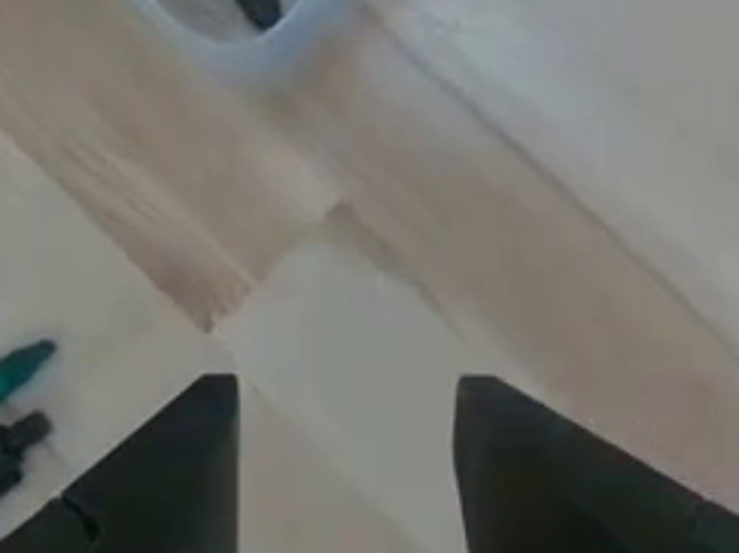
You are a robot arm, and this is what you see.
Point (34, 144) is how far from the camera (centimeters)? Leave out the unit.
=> 22.3
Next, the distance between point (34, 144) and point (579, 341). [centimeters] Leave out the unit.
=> 13.2
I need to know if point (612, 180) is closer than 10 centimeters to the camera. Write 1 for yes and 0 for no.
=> 0
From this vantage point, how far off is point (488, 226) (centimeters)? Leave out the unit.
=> 22.5
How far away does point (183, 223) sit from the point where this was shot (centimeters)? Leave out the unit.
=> 22.4
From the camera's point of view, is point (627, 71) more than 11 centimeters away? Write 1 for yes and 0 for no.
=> 1
